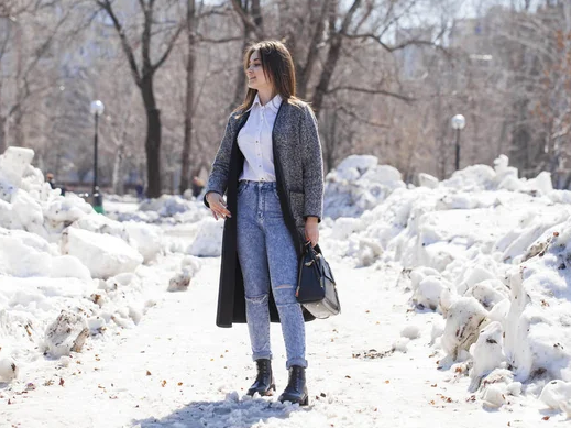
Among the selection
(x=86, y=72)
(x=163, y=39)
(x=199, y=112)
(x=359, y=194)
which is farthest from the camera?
(x=86, y=72)

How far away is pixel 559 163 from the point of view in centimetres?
2981

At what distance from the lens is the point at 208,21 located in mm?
23481

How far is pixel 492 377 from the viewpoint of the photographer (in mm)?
3906

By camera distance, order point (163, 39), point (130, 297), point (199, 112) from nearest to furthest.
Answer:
point (130, 297) < point (163, 39) < point (199, 112)

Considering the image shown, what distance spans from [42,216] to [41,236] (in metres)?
0.24

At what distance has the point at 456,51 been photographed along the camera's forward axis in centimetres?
2203

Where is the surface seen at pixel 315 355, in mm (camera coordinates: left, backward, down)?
(-182, -5116, 869)

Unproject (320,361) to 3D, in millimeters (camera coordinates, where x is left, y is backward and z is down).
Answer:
(-209, -4956, 874)

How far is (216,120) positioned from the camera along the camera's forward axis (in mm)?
35662

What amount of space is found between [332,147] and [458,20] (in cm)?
841

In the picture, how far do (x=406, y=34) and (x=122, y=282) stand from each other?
18.0 m

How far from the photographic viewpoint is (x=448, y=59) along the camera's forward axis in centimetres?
2179

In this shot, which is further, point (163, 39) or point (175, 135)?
point (175, 135)

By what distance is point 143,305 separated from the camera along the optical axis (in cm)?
675

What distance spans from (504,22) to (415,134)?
7.92 metres

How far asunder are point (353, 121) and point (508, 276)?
28.9 metres

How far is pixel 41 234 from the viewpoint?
789 centimetres

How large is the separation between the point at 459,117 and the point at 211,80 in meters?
17.0

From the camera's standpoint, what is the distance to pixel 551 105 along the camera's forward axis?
92.3ft

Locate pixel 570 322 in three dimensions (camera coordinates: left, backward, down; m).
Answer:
(-1.33, -3.92, 0.51)

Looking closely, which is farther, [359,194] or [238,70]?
[238,70]

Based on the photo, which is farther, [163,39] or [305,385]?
[163,39]
